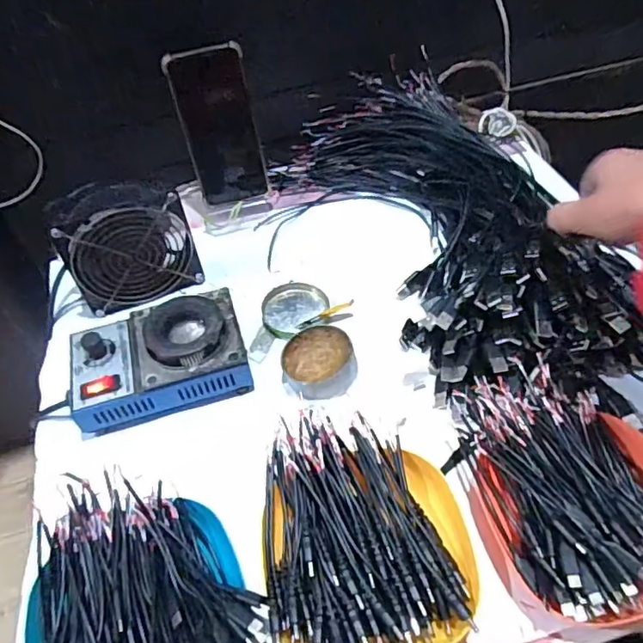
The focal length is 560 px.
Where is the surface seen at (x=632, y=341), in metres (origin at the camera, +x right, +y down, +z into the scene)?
(0.262, 0.017, 0.475)

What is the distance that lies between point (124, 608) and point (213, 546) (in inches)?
2.68

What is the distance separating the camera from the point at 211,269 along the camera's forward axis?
613mm

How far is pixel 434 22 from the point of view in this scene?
0.674m

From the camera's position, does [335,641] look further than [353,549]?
No

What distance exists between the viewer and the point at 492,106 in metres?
0.718

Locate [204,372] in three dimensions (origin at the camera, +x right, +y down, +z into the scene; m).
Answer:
(-0.099, 0.043, 0.474)

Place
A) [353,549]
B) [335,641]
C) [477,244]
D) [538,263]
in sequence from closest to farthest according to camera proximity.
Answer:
[335,641], [353,549], [538,263], [477,244]

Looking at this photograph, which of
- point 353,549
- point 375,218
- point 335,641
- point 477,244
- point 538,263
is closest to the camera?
point 335,641

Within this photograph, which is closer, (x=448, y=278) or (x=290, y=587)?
(x=290, y=587)

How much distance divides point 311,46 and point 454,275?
336mm

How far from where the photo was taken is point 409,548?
375 mm

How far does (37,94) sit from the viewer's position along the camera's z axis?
0.587 metres

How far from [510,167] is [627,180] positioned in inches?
9.89

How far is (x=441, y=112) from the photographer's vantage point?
0.670 meters

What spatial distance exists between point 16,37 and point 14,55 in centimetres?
1.8

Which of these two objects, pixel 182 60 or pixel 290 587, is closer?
pixel 290 587

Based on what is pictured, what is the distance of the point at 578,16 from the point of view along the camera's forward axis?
77.1 centimetres

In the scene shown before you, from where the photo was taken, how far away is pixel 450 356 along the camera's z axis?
487mm

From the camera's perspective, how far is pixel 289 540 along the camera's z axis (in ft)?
1.251

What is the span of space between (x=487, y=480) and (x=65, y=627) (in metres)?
0.296

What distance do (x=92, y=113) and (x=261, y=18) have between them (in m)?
0.217

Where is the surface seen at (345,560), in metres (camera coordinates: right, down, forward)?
(0.016, 0.155, 0.364)
